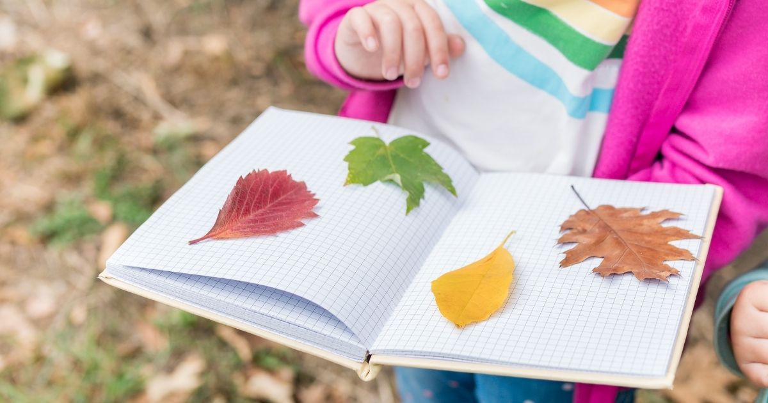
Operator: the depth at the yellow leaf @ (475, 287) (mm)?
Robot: 505 millimetres
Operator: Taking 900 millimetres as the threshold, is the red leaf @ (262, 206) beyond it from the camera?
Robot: no
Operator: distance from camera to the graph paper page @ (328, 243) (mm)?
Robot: 530 millimetres
